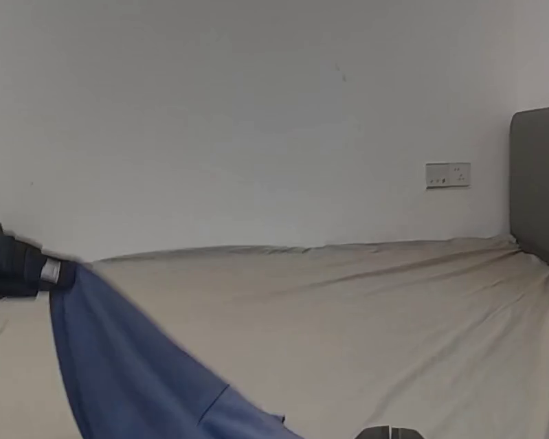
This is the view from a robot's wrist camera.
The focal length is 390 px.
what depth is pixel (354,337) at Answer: 74.5 cm or so.
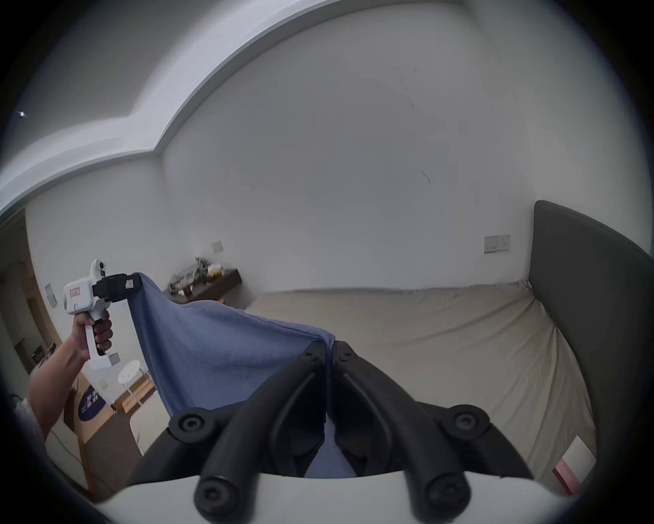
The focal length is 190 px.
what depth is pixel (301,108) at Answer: 91.8 cm or so.
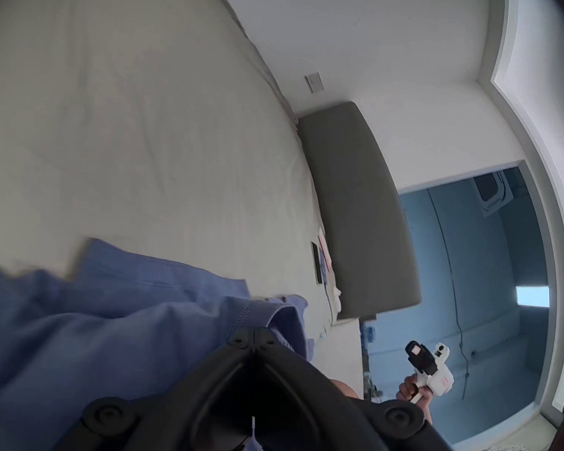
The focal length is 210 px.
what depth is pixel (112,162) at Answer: 12.5 cm or so.
